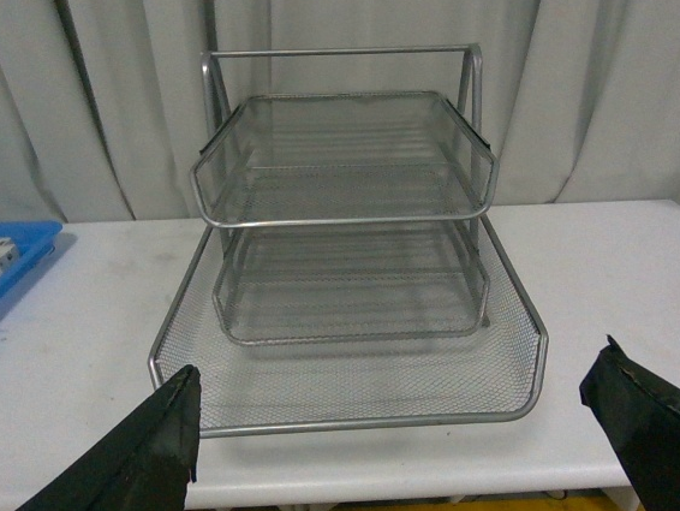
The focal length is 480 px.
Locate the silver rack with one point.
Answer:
(351, 255)

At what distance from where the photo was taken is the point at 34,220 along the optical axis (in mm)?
747

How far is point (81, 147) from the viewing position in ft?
2.239

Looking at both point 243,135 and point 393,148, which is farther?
point 393,148

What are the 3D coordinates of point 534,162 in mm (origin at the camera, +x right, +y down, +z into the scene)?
(293, -140, 723)

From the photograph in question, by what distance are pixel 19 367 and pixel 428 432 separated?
41.5cm

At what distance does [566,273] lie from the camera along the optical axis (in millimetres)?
606

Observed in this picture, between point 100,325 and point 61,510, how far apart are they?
53.6 centimetres

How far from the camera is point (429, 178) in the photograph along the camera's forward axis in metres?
0.688

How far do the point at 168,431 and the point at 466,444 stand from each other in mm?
357

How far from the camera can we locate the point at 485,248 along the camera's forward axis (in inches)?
17.39

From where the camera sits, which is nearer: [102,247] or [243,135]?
[243,135]

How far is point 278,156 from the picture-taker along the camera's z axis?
701 mm

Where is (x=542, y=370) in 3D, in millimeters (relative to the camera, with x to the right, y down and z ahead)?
(128, 73, 302)

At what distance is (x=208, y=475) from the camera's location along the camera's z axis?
37.0 cm

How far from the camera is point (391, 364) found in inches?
18.61

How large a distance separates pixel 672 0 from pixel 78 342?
2.657 ft
